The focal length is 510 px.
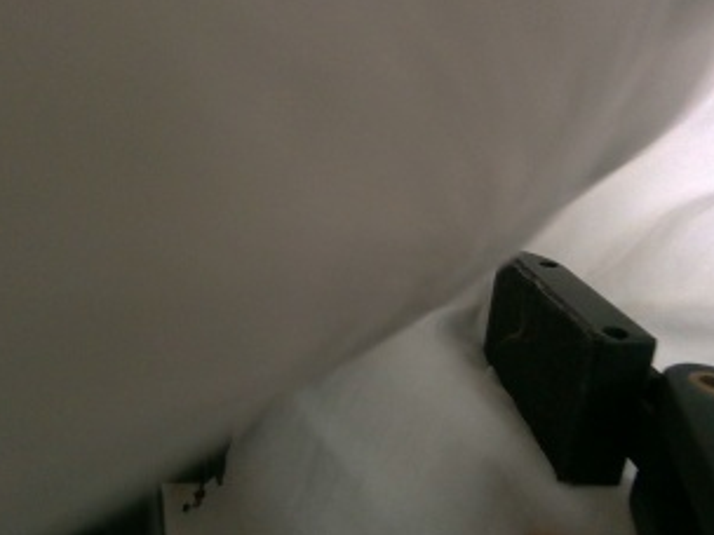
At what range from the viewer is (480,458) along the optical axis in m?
0.10

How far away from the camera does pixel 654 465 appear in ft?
0.24

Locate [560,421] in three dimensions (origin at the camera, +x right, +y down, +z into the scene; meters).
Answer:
(0.033, 0.025, 0.087)

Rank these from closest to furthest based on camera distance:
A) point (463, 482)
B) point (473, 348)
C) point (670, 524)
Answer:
point (670, 524) → point (463, 482) → point (473, 348)

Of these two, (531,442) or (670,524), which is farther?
(531,442)

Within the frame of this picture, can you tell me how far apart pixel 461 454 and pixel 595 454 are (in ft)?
0.08

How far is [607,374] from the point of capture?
8.0 cm

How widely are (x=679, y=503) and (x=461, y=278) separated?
103 millimetres

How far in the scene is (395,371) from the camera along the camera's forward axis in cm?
12.5

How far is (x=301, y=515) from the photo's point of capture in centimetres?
9.2

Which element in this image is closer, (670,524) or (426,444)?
(670,524)

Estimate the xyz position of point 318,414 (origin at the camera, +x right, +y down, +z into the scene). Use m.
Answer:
(-0.009, 0.032, 0.112)

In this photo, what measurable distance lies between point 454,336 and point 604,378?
60 mm

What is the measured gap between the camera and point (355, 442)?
103 millimetres

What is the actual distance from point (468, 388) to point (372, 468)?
0.03 metres

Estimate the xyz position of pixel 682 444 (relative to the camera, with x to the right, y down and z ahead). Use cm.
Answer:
(4.1, 2.2, 6.7)

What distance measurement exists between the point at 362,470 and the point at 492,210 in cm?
10.4

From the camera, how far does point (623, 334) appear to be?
0.270ft

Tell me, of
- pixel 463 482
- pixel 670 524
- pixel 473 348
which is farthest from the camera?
pixel 473 348

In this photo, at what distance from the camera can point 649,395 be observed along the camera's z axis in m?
0.08

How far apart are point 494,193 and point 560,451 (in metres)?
0.10

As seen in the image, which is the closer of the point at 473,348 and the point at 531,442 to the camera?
the point at 531,442

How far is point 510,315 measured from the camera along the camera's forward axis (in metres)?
0.11
